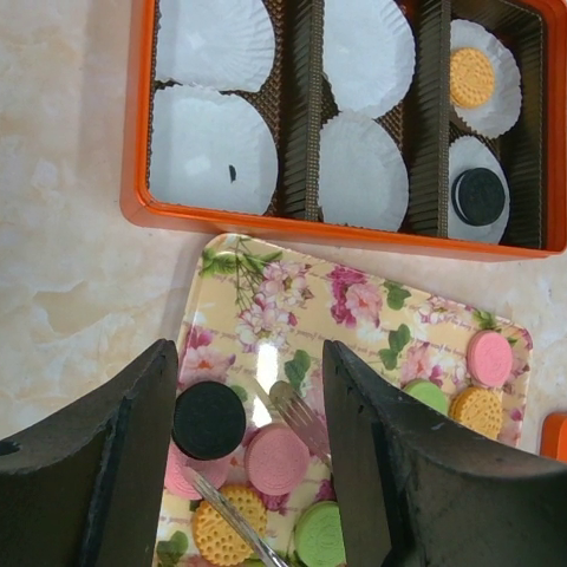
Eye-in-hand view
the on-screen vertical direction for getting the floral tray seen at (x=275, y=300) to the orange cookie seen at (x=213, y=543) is down
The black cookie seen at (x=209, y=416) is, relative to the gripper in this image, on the left.
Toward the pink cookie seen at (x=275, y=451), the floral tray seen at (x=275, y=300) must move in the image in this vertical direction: down.
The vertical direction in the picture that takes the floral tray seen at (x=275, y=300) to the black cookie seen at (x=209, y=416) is down.
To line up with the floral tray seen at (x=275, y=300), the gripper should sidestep right.
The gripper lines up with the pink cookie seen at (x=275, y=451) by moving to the right.
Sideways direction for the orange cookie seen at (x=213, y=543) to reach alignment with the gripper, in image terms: right.
